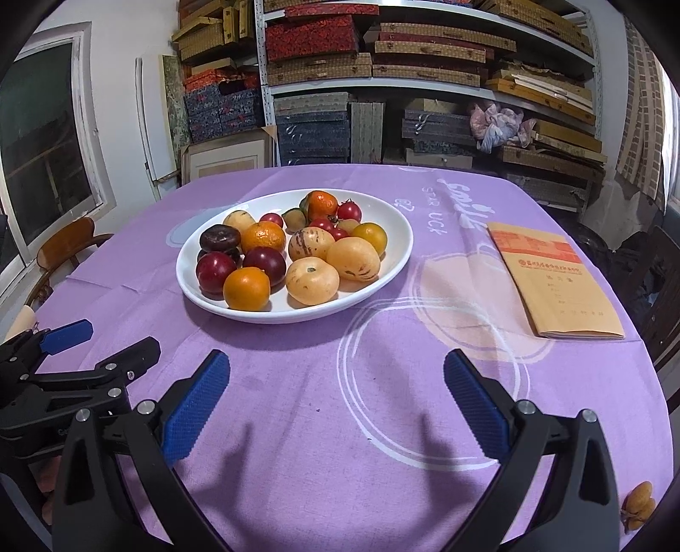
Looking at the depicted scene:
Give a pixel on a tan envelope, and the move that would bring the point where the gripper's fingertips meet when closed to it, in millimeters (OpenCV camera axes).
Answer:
(552,280), offset (251, -36, 97)

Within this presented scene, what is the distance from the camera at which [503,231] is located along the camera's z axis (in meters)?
0.309

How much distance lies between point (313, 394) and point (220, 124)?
65.36 inches

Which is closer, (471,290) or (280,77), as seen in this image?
(471,290)

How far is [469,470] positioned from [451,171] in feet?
2.139

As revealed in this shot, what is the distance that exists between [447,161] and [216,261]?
1271 millimetres

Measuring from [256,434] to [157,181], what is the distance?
162.0 cm

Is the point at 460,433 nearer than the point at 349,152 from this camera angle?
Yes

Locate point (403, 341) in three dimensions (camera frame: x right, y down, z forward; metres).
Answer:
(0.052, 0.048, 0.194)

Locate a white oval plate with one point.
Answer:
(395, 259)

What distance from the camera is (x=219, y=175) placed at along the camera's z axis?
681 millimetres

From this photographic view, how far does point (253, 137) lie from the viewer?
3.903 ft

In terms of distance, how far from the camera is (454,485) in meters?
0.104

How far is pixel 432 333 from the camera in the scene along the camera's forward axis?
0.199 m

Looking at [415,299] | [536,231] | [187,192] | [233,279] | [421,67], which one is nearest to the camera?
[233,279]

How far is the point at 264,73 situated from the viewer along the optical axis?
1.002 metres

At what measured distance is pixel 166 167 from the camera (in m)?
1.247

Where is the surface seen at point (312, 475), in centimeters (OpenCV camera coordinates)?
(-1.4, 11.4, 12.0)

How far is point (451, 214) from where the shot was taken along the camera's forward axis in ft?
1.200
